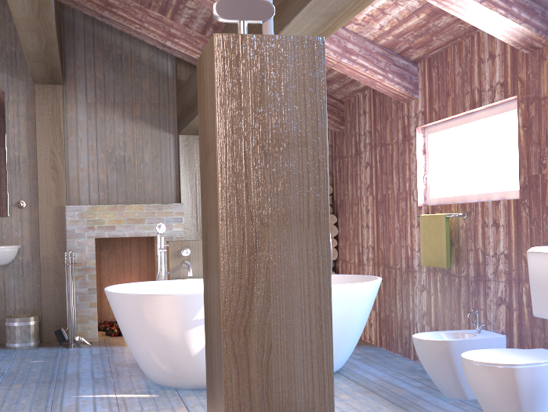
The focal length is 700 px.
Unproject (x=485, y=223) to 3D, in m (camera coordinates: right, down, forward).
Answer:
(1.30, 0.11, 4.34)

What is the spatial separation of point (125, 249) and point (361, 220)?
3.02m

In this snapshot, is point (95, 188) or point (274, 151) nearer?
point (274, 151)

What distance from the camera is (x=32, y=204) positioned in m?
6.58

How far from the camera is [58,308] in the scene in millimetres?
6525

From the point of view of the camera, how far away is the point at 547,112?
3765mm

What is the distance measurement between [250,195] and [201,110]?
0.31 meters

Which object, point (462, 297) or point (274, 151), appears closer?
point (274, 151)

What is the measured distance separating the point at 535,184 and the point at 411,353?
77.5 inches

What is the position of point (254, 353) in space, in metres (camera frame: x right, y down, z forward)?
(-0.04, 0.33, 1.53)

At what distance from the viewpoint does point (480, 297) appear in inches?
173

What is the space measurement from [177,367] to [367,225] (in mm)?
2474

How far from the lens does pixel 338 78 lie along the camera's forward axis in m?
6.12

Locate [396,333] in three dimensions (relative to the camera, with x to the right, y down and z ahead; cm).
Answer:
(98, 103, 562)

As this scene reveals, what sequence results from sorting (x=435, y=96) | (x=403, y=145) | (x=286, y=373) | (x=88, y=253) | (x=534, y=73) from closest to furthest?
1. (x=286, y=373)
2. (x=534, y=73)
3. (x=435, y=96)
4. (x=403, y=145)
5. (x=88, y=253)

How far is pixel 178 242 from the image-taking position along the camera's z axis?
5456mm

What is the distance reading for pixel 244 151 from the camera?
154cm

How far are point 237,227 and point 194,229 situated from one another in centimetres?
542

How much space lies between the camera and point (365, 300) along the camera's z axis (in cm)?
474

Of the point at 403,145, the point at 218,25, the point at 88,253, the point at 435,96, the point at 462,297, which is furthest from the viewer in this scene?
the point at 88,253

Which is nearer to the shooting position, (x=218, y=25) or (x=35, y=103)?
(x=218, y=25)

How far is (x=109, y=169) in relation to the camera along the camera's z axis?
6.79 metres

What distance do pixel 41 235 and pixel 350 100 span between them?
3168 mm
